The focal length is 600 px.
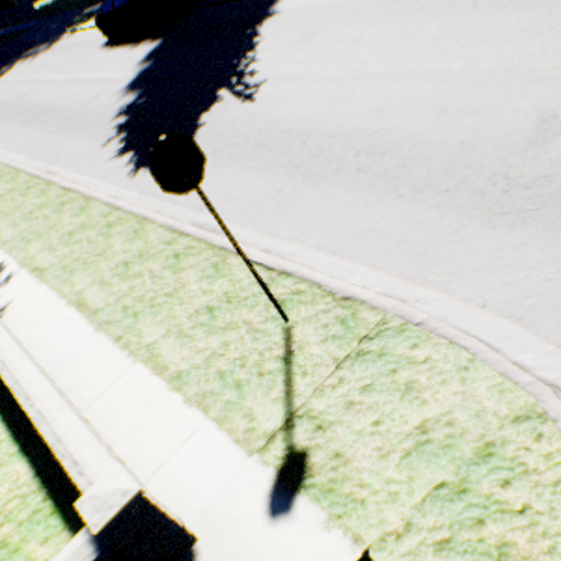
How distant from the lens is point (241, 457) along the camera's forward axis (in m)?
5.42

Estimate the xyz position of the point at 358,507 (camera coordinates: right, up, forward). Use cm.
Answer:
(61, -177, 443)

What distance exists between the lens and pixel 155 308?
322 inches

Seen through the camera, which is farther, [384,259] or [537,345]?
[384,259]

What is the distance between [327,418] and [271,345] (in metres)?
1.37

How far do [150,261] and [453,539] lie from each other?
6573mm

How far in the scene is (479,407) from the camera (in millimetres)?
4574

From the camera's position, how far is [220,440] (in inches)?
225

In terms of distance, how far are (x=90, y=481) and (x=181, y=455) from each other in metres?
1.02

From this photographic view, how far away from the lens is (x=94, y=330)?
854 centimetres

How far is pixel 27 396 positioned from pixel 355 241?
4096mm

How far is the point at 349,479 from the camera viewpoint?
15.3ft

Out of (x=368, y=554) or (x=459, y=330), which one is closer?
(x=368, y=554)

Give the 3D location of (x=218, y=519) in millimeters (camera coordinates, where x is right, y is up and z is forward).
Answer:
(-520, -2070, 5010)

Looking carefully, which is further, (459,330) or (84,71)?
(84,71)

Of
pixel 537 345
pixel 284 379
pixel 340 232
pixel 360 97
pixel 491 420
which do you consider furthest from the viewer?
pixel 360 97

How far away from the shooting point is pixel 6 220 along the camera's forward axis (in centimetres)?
1425

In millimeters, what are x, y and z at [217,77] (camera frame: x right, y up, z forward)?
(-1469, 4829, 15221)

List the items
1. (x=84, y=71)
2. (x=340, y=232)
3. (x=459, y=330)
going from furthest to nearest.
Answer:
1. (x=84, y=71)
2. (x=340, y=232)
3. (x=459, y=330)

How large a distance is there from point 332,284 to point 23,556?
4.25 meters

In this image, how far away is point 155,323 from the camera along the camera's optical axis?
7894mm

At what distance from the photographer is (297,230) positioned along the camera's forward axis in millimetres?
8175

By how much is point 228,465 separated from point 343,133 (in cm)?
601
